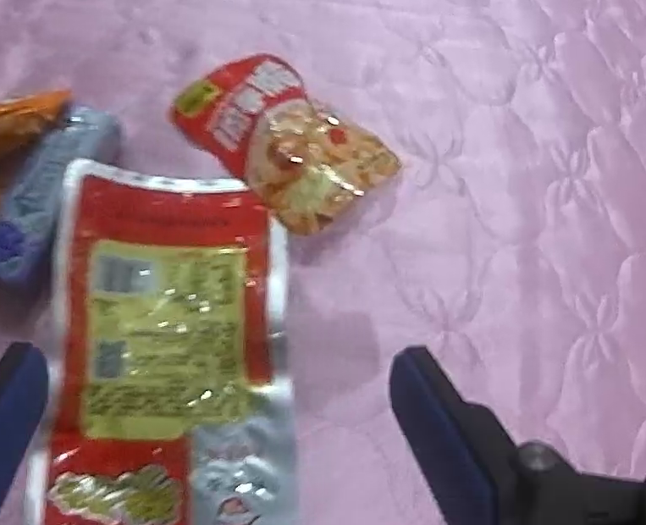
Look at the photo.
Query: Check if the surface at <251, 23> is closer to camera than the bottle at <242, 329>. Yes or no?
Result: This image doesn't seem to have a bottle in it.
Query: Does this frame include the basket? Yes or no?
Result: no
